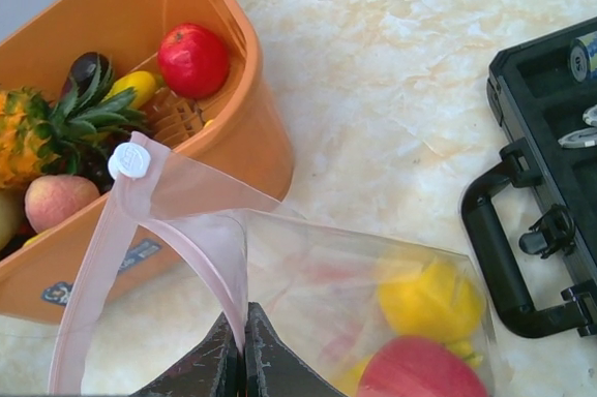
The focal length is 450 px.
Question: How far away from the viewer does the red fruit at 192,53 sit (cm)? Answer in a sentence.
Answer: The estimated depth of the red fruit at 192,53 from the camera is 47.7 cm.

Question: Wider than 10 cm? I mean the red fruit at 192,53.
Answer: no

Question: What is the distance between the yellow fruit at 138,81 and the red fruit at 192,53, measured point to point (cm)? Answer in a sentence.
Answer: The distance separating the yellow fruit at 138,81 and the red fruit at 192,53 is roughly 7.2 cm.

Question: How far away does the yellow fruit at 138,81 sit from the point where this was shot (cm)? Answer in a sentence.
Answer: In this image, the depth of the yellow fruit at 138,81 is roughly 50.1 cm.

